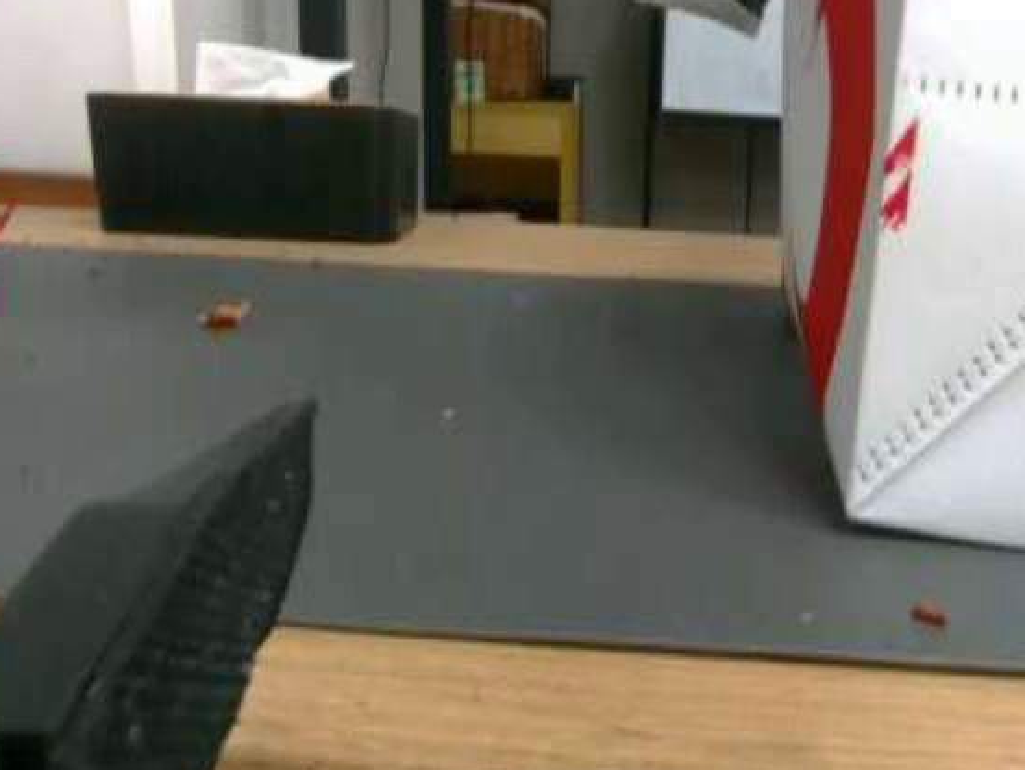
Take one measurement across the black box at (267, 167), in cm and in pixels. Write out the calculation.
Physical span: about 24.6 cm
Edge pixels: (92, 160), (417, 174)
Span in the image = sqrt((417 - 92)^2 + (174 - 160)^2) = 325 px
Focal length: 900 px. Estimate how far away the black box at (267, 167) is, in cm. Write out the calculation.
Distance from the camera = focal length * physical span / span in the image = 900 * 24.6 / 325 = 68.1 cm
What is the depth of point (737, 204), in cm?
281.6
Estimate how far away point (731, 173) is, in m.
2.787
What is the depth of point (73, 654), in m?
0.076
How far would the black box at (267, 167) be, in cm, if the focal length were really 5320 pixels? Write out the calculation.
Distance from the camera = focal length * physical span / span in the image = 5320 * 24.6 / 325 = 402.7 cm
